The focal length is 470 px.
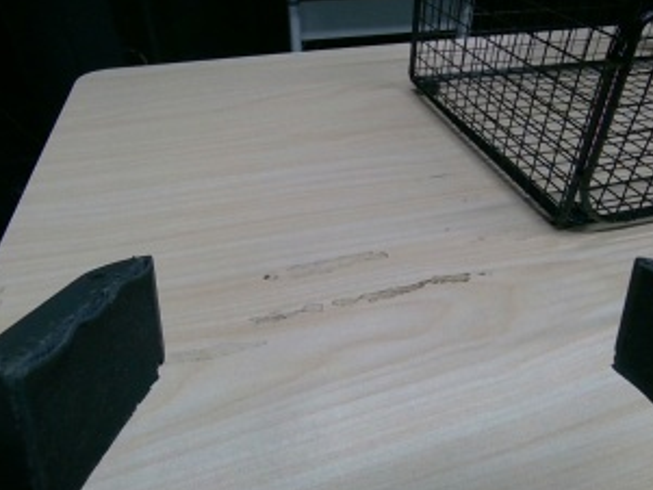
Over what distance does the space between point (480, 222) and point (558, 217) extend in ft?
0.12

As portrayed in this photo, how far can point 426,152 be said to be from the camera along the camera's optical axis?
0.964 ft

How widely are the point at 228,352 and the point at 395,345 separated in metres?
0.06

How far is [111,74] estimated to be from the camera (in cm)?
42.7

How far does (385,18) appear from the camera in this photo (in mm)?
1651

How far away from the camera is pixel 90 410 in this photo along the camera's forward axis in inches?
2.68

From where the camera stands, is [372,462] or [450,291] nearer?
[372,462]

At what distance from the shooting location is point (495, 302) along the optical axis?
7.50 inches

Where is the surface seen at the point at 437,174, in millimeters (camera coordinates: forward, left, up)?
(273, -65, 41)

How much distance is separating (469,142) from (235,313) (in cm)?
19.8

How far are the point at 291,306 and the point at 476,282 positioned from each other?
0.08 meters

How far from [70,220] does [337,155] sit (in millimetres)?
154

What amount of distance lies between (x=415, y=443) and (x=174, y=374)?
86 millimetres

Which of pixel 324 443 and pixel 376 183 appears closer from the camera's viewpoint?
pixel 324 443

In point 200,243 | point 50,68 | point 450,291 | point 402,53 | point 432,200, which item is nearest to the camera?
point 450,291

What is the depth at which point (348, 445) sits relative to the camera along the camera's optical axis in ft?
0.48

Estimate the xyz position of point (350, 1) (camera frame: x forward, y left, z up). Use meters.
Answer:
(1.663, -0.086, 0.874)

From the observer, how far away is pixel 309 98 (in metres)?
0.37

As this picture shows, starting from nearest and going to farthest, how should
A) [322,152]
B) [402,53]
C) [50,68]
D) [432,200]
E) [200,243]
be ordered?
[200,243]
[432,200]
[322,152]
[402,53]
[50,68]

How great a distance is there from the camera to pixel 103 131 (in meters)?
0.33

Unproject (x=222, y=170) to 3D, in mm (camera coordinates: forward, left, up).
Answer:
(285, 62, 45)

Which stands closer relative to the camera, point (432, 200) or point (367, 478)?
point (367, 478)

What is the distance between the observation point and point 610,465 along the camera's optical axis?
5.35 inches
